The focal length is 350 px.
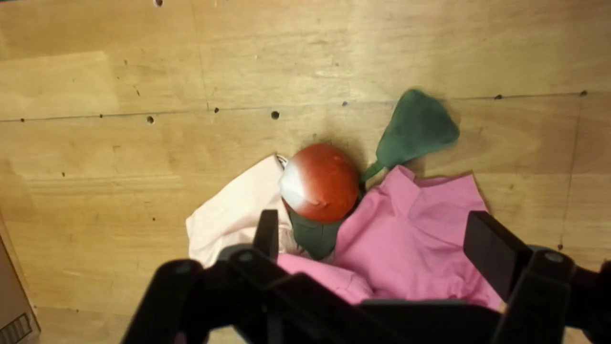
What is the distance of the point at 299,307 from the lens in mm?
85

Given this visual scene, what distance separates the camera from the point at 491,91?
328 mm

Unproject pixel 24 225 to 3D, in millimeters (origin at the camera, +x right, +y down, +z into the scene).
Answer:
(-428, 79, 532)

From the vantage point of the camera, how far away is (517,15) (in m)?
0.31

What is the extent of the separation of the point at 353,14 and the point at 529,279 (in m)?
0.30

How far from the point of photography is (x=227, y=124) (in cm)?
40.5

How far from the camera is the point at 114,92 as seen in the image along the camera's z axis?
0.43m

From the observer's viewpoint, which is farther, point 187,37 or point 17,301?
point 17,301

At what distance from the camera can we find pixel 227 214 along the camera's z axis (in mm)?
429

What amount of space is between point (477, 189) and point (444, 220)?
46mm

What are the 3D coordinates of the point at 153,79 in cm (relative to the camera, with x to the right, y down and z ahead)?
(-17.8, -11.0, 41.0)

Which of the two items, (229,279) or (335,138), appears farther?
(335,138)

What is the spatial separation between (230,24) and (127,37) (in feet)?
0.42

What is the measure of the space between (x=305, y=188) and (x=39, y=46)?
38.5 cm

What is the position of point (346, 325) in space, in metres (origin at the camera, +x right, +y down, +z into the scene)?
(0.009, 0.034, 0.078)

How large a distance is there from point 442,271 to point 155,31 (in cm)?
39.9

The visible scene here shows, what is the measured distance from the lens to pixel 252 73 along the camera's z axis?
379mm

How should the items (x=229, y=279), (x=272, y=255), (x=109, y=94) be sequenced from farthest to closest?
(x=109, y=94) → (x=272, y=255) → (x=229, y=279)

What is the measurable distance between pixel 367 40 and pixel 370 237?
0.630ft

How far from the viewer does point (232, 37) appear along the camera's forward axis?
37.2 cm

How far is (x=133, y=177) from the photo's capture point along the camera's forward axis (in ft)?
1.50

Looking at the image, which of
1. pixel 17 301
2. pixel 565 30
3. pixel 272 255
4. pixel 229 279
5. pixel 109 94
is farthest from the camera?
pixel 17 301

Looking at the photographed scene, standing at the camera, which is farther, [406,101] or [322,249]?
[322,249]
